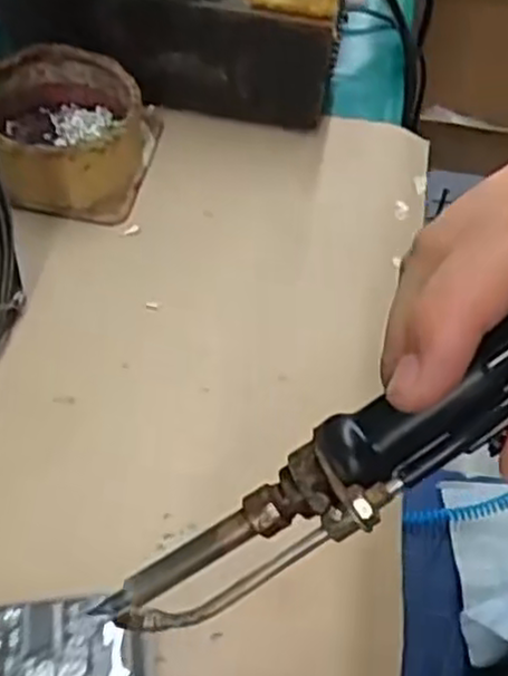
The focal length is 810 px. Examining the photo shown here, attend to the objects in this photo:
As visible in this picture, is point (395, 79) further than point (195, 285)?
Yes

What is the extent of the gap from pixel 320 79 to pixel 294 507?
0.30 meters

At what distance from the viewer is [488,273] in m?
0.19

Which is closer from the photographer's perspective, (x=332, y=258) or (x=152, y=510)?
(x=152, y=510)

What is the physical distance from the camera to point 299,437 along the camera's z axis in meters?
0.35

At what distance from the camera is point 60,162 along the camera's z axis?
0.39 meters

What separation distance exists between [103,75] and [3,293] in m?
0.16

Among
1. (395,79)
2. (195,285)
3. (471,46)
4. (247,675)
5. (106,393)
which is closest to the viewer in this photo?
(247,675)

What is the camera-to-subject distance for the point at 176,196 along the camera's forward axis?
1.392ft

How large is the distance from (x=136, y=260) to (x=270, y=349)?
0.08 m

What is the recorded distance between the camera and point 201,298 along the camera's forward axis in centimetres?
38.4

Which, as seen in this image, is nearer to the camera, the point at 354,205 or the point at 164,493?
the point at 164,493

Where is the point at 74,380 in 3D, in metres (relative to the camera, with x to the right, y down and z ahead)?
(-0.078, 0.019, 0.348)

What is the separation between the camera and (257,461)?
0.33m

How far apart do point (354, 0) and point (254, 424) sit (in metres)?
0.30

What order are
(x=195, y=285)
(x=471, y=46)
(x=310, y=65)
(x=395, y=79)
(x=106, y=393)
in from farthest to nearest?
(x=471, y=46) → (x=395, y=79) → (x=310, y=65) → (x=195, y=285) → (x=106, y=393)

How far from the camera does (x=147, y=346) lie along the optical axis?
1.189 ft

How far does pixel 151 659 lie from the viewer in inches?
10.92

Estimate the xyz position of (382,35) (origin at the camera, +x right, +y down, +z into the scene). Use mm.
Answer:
(87, -205, 550)

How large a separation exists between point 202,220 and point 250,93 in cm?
8.7

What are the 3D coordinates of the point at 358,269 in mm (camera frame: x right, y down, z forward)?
(53, -34, 406)

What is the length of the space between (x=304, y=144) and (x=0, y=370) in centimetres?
22.0

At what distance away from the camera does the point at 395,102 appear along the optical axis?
0.54 metres
